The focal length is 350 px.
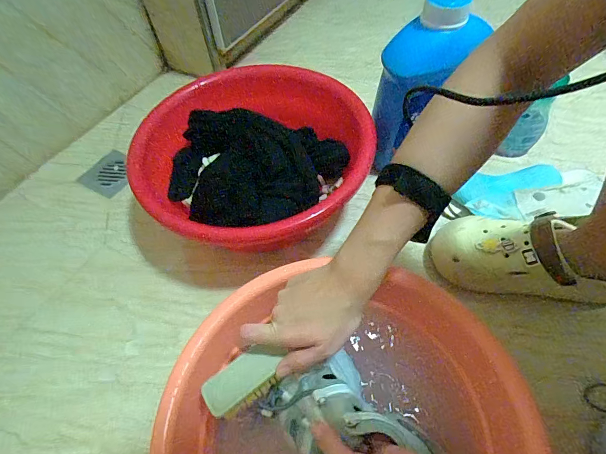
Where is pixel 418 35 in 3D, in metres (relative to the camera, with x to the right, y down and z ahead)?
(0.156, -0.259, 0.471)

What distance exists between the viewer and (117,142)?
718mm

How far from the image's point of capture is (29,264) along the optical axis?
567 mm

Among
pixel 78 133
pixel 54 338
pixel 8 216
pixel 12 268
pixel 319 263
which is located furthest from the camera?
pixel 78 133

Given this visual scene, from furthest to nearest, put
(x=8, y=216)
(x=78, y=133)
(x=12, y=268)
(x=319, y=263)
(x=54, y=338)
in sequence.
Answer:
(x=78, y=133), (x=8, y=216), (x=12, y=268), (x=54, y=338), (x=319, y=263)

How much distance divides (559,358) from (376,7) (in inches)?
36.51

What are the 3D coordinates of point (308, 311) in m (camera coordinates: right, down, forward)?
(0.005, 0.080, 0.329)

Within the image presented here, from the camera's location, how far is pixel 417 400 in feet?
1.292

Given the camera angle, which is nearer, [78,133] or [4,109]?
[4,109]

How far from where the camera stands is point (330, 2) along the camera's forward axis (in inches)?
36.93

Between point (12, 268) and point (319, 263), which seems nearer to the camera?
point (319, 263)

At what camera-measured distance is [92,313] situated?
0.515m

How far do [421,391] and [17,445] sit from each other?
1.597ft

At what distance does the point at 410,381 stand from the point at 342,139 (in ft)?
1.224

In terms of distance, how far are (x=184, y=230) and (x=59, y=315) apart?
25.5cm

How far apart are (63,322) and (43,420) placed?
0.127 metres

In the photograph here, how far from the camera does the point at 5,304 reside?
1.731 feet

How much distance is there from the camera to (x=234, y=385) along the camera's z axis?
13.38 inches

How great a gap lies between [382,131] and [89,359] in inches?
21.09

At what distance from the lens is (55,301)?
53.0cm

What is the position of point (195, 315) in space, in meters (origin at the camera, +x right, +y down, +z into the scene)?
(-0.156, 0.129, 0.506)

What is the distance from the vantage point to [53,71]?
0.646m

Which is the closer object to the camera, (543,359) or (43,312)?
(543,359)
